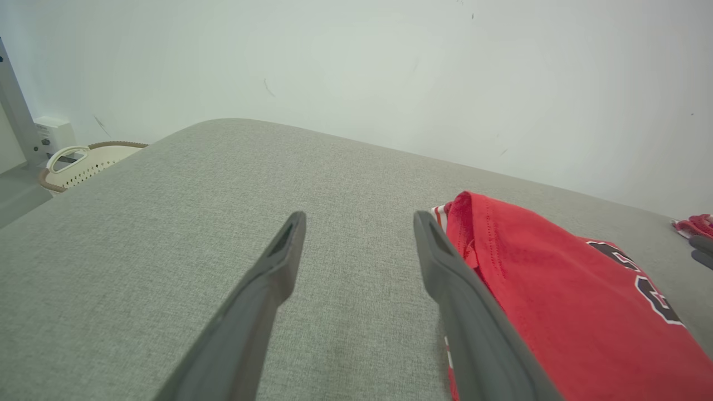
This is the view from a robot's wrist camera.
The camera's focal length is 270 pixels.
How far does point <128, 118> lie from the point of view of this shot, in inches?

It's 25.4 in away.

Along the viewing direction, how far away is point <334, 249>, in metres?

0.228 m.

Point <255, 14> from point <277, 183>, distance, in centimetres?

42.7 cm or so.

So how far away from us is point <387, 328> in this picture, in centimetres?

It's 18.2 cm away.

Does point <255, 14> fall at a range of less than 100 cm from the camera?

Yes

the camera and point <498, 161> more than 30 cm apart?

Yes

